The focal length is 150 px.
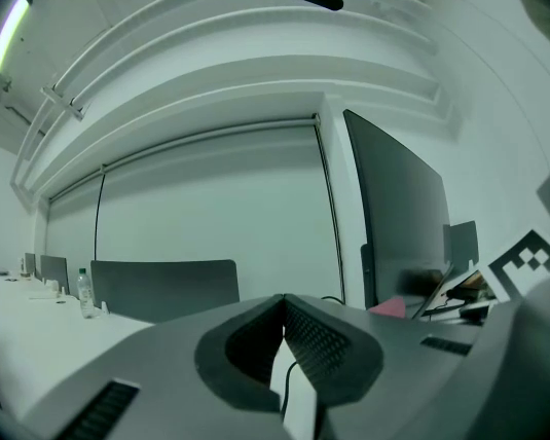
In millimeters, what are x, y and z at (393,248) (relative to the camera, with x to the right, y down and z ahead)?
(169, 42, 188)

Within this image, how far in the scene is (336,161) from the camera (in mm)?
669

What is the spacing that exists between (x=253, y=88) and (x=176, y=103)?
18.80 inches

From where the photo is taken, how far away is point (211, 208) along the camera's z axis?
830 millimetres

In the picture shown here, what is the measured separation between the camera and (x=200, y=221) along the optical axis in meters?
0.827

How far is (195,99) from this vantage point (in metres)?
0.696

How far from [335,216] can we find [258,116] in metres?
0.721

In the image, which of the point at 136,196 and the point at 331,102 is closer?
the point at 331,102

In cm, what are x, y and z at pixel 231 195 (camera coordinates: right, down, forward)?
(-23.6, -13.2, 82.8)

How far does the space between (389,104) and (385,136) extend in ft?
2.690

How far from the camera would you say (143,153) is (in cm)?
91.5

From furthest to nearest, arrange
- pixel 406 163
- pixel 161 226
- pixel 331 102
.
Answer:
pixel 161 226 > pixel 331 102 > pixel 406 163

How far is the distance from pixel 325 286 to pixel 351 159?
0.611 metres

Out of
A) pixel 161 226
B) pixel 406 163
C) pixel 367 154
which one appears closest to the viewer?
pixel 367 154

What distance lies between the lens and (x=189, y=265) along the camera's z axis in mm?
508

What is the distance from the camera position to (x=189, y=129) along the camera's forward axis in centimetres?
84.2

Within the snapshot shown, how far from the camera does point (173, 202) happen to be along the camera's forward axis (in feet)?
2.814

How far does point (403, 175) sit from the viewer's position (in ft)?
0.753

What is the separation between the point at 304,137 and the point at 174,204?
2.884ft

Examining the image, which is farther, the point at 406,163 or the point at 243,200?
the point at 243,200

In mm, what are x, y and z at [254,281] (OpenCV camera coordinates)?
(-106, 313, 763)

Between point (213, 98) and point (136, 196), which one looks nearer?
point (213, 98)

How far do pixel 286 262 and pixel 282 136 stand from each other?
71.5cm
